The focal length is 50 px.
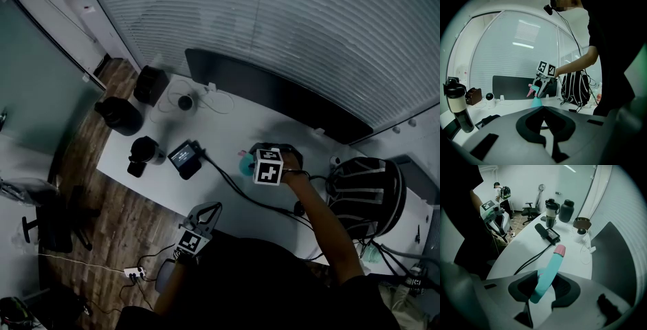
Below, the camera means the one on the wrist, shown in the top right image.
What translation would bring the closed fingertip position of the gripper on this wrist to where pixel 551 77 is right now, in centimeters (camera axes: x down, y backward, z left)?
(-7.8, -13.7, -3.0)

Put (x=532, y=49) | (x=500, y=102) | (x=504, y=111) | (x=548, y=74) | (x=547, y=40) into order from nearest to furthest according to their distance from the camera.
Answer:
(x=548, y=74), (x=504, y=111), (x=500, y=102), (x=532, y=49), (x=547, y=40)

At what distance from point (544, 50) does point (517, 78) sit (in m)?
0.557

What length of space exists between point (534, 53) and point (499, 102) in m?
0.692

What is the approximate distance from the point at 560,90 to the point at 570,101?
31.1 cm

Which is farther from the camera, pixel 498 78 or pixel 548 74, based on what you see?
pixel 498 78

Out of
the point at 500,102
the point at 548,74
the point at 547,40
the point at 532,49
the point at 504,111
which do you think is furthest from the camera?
the point at 547,40

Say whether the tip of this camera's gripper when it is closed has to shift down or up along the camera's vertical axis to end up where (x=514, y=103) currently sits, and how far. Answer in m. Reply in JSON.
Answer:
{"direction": "down", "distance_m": 0.148}

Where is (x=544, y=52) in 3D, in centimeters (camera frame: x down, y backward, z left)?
(-45.4, -65.3, -1.4)

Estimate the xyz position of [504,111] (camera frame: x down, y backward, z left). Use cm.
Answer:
(20.7, -25.8, 27.6)

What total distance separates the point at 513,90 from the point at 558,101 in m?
0.521

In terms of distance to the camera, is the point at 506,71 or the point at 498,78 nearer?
the point at 498,78

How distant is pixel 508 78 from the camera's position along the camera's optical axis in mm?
434

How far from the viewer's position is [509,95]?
450 millimetres

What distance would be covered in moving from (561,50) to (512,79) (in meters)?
0.951

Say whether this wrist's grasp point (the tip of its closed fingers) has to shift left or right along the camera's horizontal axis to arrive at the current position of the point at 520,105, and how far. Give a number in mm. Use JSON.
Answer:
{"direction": "left", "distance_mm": 217}

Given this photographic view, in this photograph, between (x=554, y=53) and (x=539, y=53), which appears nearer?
(x=539, y=53)

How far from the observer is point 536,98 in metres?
0.266

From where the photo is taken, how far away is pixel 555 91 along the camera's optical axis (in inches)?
28.53

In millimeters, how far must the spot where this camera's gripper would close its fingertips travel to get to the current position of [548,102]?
448

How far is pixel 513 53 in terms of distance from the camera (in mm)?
476

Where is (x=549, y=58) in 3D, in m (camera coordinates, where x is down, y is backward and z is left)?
(-0.374, -0.696, -0.094)

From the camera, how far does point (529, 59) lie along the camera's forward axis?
1.863 ft

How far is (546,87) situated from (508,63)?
52.8cm

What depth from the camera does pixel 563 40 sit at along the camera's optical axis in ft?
2.828

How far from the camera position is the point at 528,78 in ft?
1.730

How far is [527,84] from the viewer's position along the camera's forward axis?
52.6 centimetres
